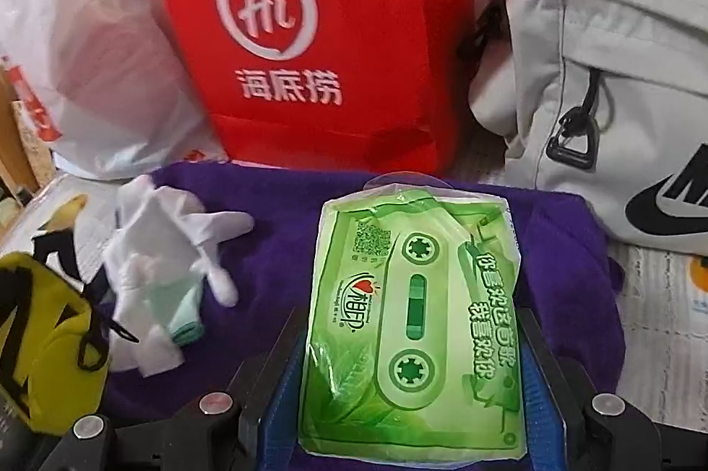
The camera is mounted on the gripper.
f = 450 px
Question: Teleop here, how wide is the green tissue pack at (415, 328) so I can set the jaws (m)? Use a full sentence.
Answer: The real width of the green tissue pack at (415, 328) is roughly 0.050 m.

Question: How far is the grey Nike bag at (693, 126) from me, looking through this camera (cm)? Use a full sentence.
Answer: The grey Nike bag at (693, 126) sits 22.3 cm from the camera.

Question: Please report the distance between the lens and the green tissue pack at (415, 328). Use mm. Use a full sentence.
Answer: In camera coordinates, the green tissue pack at (415, 328) has a depth of 100 mm.

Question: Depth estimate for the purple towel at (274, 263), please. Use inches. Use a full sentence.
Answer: Along the camera's viewing axis, the purple towel at (274, 263) is 12.2 in out.

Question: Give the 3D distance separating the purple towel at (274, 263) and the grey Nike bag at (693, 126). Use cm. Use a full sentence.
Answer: The 3D distance between the purple towel at (274, 263) and the grey Nike bag at (693, 126) comes to 29.4 cm.

